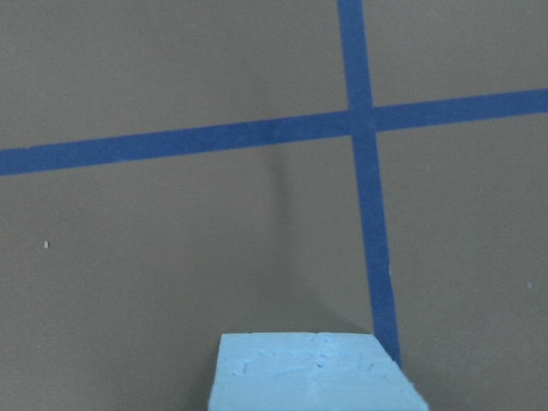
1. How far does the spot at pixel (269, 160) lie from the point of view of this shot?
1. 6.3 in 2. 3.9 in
1.
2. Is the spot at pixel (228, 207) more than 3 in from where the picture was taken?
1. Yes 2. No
1.
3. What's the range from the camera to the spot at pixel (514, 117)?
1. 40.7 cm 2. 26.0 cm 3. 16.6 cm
3.
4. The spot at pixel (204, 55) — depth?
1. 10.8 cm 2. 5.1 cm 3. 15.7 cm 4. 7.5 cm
3.
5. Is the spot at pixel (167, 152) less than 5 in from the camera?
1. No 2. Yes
1.
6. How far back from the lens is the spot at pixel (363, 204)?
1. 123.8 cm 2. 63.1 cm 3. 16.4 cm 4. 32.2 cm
3.
